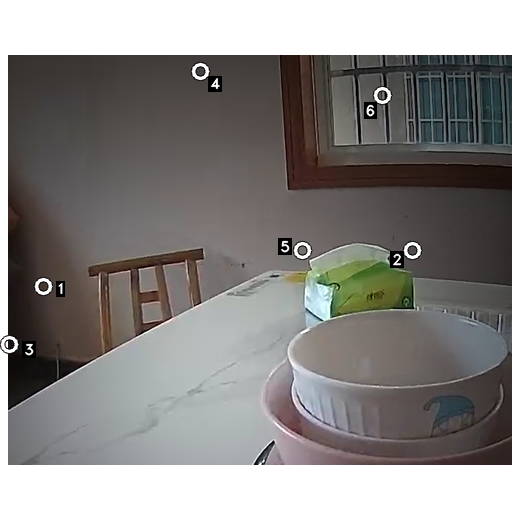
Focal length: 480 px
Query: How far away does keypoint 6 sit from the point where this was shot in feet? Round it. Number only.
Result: 5
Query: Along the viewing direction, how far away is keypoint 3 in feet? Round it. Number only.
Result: 8
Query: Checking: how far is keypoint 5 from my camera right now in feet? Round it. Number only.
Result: 5
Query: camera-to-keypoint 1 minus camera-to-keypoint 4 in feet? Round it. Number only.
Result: 2
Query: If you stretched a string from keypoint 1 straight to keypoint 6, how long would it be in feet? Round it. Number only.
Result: 6
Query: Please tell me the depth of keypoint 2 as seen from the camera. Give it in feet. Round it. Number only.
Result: 5
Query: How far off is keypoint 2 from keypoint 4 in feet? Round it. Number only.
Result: 3
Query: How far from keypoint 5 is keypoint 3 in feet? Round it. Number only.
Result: 6
